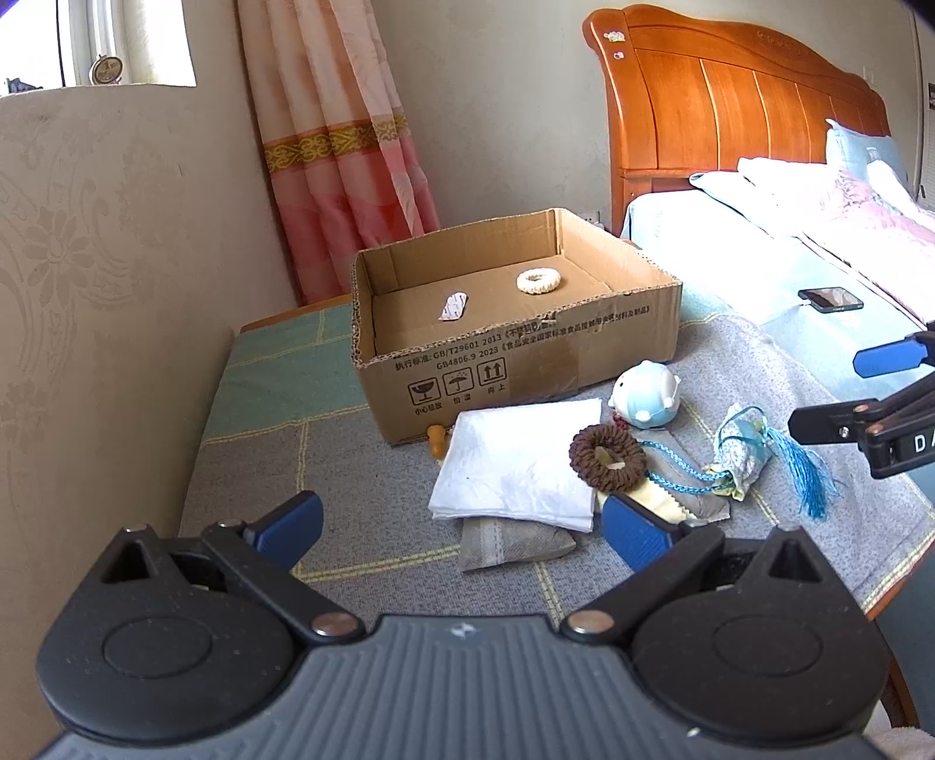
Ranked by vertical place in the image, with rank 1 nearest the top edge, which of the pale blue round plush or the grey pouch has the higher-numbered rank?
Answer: the grey pouch
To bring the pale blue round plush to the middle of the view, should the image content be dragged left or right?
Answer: left
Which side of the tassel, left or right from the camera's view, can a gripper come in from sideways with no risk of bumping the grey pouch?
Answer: right
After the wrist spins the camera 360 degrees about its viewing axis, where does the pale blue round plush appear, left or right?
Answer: right
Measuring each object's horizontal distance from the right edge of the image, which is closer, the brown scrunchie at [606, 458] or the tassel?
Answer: the tassel
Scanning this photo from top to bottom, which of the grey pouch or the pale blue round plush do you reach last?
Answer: the grey pouch
